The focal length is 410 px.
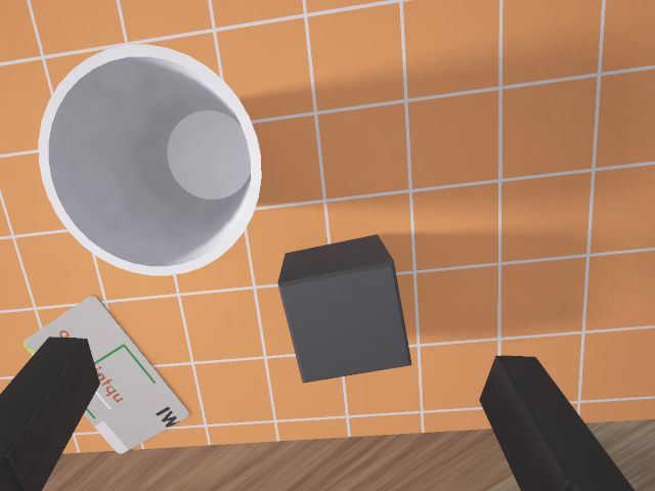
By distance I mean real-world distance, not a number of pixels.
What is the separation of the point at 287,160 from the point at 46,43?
0.120m

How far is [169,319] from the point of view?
20.8 cm

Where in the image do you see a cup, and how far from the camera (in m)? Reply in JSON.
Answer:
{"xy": [149, 160], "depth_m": 0.167}

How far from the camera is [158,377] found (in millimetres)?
216

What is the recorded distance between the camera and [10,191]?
0.616 feet

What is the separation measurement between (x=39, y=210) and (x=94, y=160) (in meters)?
0.088

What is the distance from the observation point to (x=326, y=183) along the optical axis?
0.192 metres

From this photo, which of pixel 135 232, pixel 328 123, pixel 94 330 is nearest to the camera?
pixel 135 232

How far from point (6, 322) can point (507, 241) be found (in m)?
0.262

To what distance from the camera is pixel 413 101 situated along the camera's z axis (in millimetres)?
184

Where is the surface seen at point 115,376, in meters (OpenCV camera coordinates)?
(-0.117, 0.073, 0.215)

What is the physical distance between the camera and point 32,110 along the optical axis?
179 millimetres

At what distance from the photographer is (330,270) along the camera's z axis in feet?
0.526

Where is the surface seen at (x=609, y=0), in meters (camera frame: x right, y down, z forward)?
(0.113, -0.099, 0.177)

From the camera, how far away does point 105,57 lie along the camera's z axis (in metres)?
0.106

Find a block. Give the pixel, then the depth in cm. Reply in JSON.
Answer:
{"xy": [344, 309], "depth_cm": 16.0}

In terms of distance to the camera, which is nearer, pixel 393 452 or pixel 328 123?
pixel 328 123

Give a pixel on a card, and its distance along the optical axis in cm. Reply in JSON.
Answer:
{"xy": [123, 375], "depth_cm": 21.5}

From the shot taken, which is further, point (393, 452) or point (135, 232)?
point (393, 452)

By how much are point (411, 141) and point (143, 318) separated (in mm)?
161
